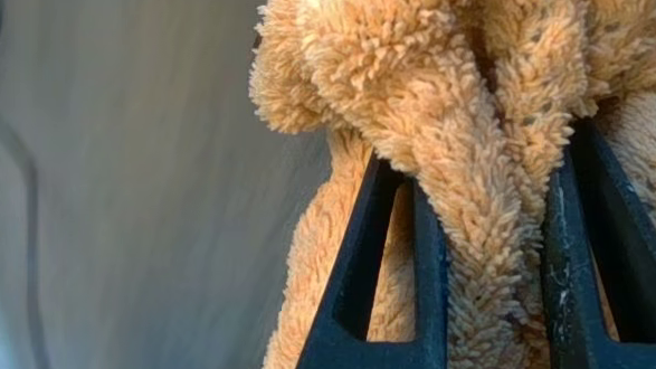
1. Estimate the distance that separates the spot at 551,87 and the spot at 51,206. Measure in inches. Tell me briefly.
approx 25.2 in
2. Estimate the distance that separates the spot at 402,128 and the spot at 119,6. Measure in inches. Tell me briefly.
approx 16.5 in
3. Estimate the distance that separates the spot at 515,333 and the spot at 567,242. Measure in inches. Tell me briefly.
approx 0.8 in
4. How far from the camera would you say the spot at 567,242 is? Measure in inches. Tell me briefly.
3.4 in from the camera.
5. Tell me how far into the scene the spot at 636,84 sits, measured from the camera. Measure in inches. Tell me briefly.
The depth is 4.1 in.
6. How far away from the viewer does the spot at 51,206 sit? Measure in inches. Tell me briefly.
Looks like 26.4 in.
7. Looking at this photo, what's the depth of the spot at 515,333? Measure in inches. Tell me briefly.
Close to 4.0 in.
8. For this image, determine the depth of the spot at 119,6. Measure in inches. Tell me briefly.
18.6 in, roughly.
